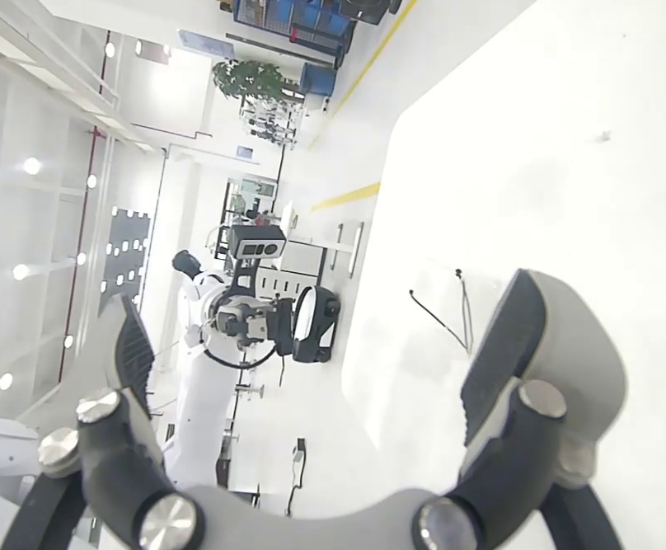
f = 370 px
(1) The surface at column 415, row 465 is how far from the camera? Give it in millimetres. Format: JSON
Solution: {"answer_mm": 458}
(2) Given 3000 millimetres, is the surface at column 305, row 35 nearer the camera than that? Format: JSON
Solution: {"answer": false}
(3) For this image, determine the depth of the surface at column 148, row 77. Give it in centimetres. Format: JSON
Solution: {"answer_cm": 599.8}
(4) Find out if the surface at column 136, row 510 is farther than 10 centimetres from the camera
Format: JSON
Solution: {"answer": false}
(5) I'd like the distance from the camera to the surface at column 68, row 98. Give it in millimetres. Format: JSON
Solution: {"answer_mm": 5136}
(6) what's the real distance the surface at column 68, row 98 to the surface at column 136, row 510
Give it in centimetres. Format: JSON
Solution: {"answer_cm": 692.7}
